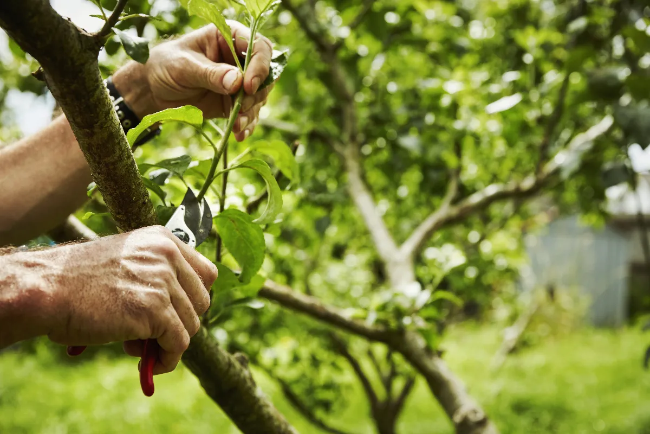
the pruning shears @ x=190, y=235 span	18 cm.
